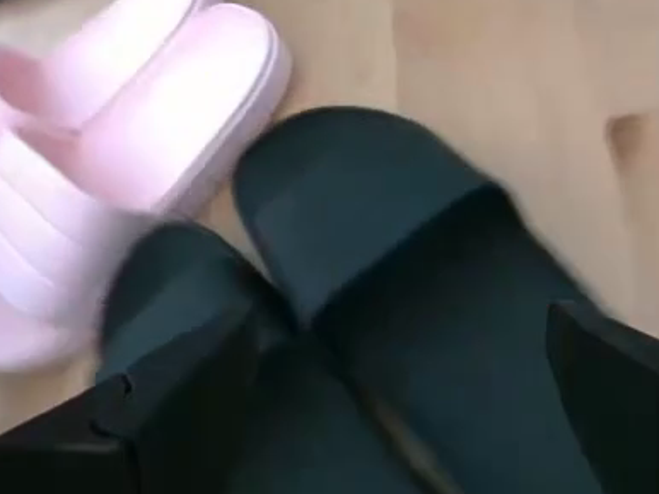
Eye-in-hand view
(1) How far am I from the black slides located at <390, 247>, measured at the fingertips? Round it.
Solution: 8 cm
